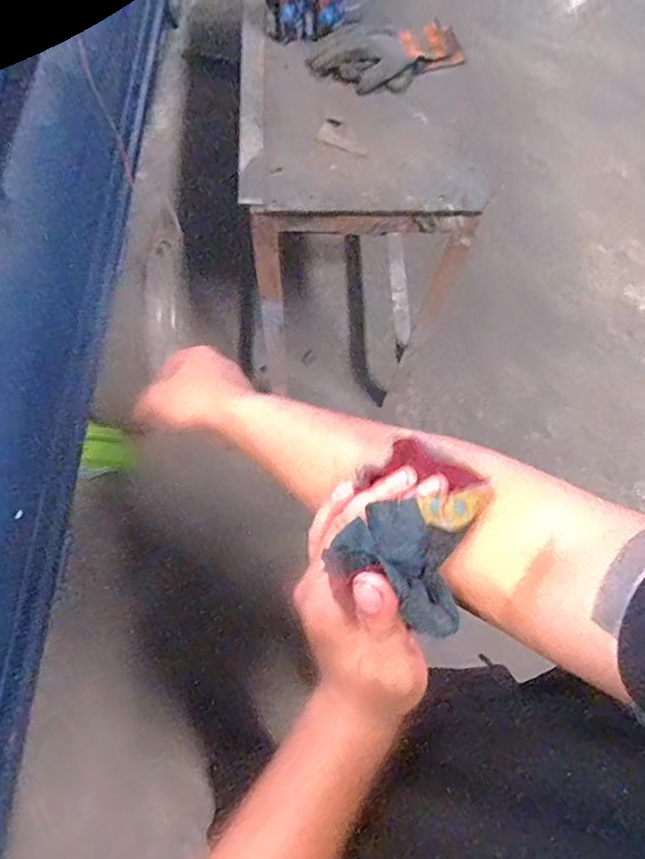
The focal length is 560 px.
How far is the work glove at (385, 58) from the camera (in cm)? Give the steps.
Opposite edges: (305, 62), (463, 54)
True size ≈ 26.1 cm
Size in pixels = √((463 − 305)² + (62 − 54)²) = 158 px
Distance from the camera = focal length × true size ÷ size in pixels = 560 × 26.1 ÷ 158 = 92.5 cm
